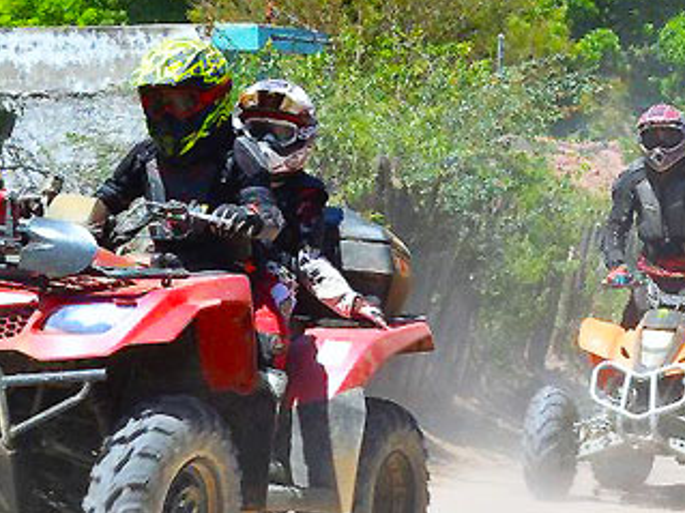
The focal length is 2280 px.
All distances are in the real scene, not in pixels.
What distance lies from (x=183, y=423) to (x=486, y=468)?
9.14 metres

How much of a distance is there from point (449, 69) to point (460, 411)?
4.43 meters

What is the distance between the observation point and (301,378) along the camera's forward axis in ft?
30.0

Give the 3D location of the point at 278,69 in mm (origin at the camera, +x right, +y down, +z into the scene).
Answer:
(-551, -1596, 19488)

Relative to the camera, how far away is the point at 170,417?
8.08m

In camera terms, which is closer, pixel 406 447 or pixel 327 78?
pixel 406 447

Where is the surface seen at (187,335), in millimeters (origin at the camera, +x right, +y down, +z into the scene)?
(-578, 297, 8511)

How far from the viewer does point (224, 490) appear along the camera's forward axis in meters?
8.42

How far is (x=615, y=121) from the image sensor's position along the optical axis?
41510 mm

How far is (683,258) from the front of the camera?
1541 cm

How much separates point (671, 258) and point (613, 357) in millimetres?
945

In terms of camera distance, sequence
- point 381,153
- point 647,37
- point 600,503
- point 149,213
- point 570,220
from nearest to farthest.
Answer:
point 149,213
point 600,503
point 381,153
point 570,220
point 647,37

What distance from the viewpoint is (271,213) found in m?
8.81

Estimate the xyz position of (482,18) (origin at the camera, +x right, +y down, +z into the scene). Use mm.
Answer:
(1910, -3266, 31396)

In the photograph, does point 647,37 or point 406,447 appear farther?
point 647,37

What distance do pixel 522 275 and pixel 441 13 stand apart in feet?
36.9

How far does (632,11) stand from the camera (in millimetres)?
49710

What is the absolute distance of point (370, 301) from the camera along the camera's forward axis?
9.91 meters

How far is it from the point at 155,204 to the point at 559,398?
21.1 ft

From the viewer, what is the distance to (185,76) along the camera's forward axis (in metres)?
8.88

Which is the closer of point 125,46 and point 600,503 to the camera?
point 600,503

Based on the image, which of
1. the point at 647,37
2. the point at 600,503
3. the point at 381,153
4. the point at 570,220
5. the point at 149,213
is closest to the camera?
the point at 149,213

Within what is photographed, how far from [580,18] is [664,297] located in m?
34.0
